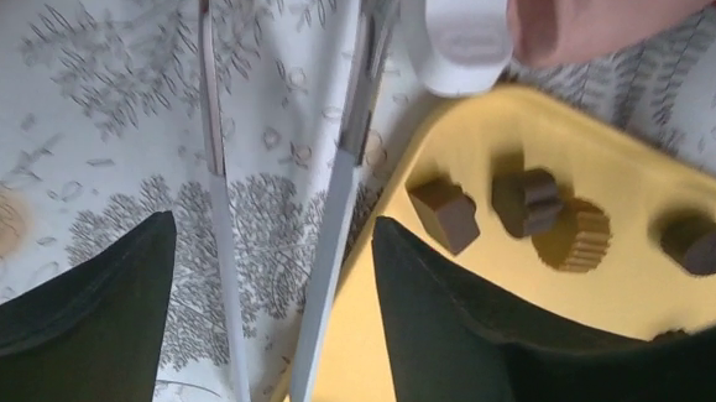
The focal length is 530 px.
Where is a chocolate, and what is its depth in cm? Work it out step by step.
Location: (444, 207)
Endpoints: (432, 181), (465, 247)
Size in the image = √((465 - 432)² + (247 - 181)²) = 74 px
Real size ≈ 2.8 cm
Distance = focal length × real size / size in the image = 530 × 2.8 / 74 = 20.1 cm
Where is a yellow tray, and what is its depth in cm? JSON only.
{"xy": [637, 299], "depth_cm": 25.0}
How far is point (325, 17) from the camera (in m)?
0.18
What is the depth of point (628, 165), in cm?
21.5
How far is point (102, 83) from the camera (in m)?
0.17
